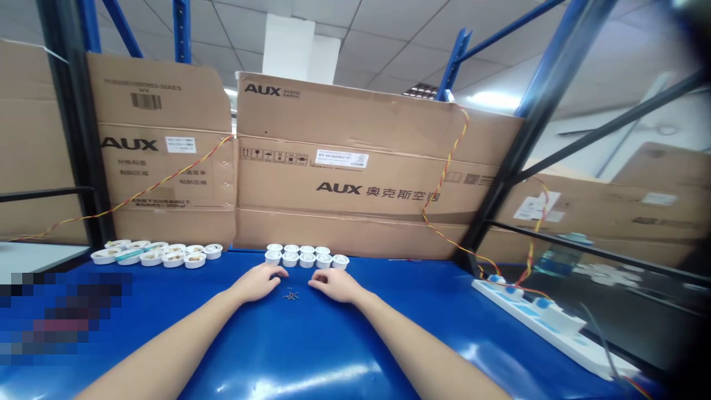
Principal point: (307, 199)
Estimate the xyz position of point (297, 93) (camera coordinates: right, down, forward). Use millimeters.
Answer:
(-23, -338, 421)

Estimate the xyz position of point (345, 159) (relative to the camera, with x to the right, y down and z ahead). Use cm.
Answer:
(10.6, -15.0, 48.6)

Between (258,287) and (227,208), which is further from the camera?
(227,208)

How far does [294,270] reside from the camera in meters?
0.489

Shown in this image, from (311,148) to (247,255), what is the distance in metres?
0.471

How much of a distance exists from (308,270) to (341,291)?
0.150 meters

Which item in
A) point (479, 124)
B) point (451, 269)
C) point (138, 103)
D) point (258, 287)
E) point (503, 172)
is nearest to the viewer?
point (258, 287)

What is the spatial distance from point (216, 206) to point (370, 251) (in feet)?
1.749

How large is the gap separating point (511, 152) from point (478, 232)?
0.344m

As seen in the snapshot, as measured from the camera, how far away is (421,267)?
598 mm

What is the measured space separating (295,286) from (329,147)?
474 mm

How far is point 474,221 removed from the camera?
1.967ft

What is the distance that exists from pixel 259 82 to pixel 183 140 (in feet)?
0.862

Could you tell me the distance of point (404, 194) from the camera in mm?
531

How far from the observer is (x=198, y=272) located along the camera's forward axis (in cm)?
48.1

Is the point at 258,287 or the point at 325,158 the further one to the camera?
the point at 325,158

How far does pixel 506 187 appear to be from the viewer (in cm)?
54.7

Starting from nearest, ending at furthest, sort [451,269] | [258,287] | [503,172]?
[258,287]
[503,172]
[451,269]

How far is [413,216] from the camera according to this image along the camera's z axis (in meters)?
0.565

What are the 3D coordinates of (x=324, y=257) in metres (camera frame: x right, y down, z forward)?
(0.054, 0.223, 0.524)

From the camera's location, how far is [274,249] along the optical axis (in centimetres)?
53.8

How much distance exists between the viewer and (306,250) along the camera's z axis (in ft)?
1.832

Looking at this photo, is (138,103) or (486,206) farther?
(486,206)
